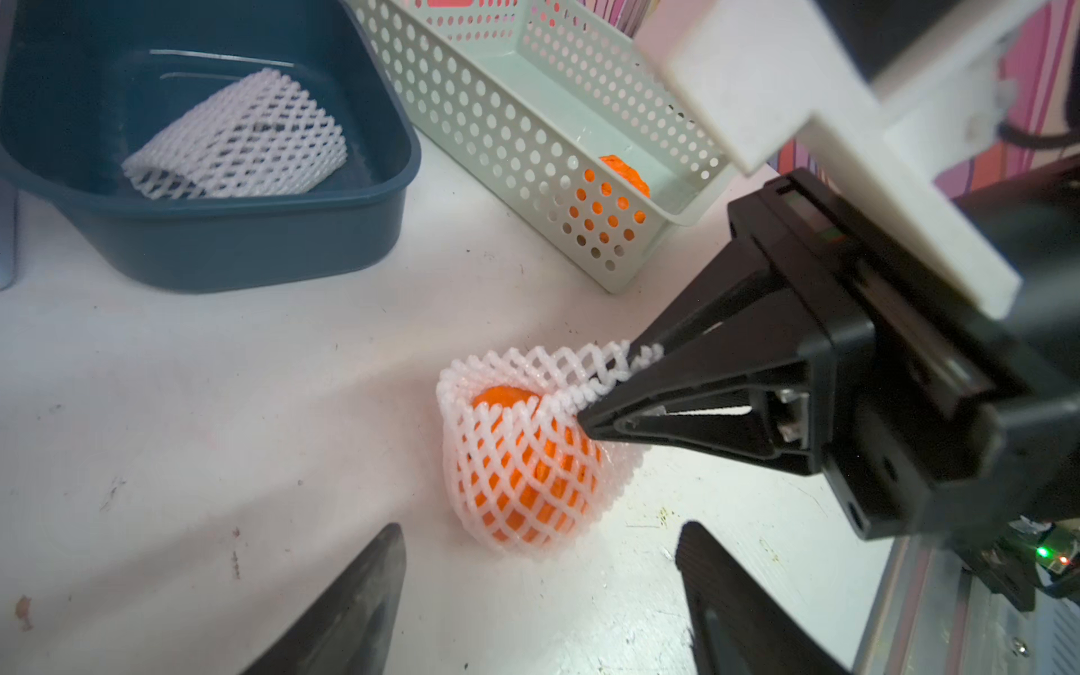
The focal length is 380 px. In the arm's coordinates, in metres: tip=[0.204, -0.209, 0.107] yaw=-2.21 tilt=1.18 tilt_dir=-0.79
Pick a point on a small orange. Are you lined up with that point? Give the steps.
Small orange: pixel (530, 468)
Where the gripper would land, going straight down: (468, 594)
Gap right in the picture ≈ 0.007 m
Gap up in the picture ≈ 0.030 m
Picture right, in the arm's axes = (cos(yaw), sin(yaw)) = (cos(-2.21), sin(-2.21)) = (-0.597, -0.803)
Picture up, in the arm's axes = (-sin(yaw), cos(yaw)) = (0.803, -0.597)
Move = gap right × picture right + gap up × picture up = 0.007 × (-0.597, -0.803) + 0.030 × (0.803, -0.597) = (0.020, -0.024) m
New position = tip + move = (0.204, -0.209) + (0.020, -0.024) = (0.224, -0.233) m
Distance to move = √(0.020² + (-0.024)²) = 0.031 m
Lined up (within 0.02 m)? 0.031 ≥ 0.02, so no
